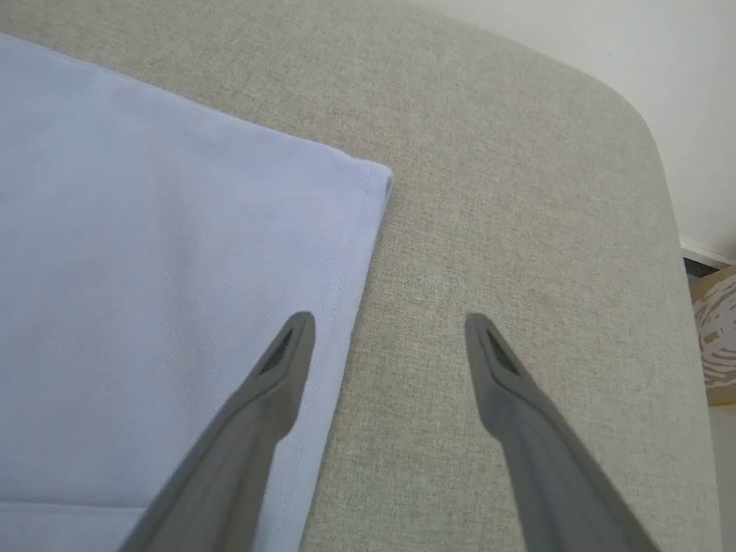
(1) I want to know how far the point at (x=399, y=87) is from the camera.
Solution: 240 mm
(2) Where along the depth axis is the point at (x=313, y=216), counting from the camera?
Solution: 188 mm
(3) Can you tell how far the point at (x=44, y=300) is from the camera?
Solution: 152 mm
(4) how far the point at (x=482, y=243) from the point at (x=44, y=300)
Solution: 202 mm
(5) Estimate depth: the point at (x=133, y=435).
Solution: 145 mm
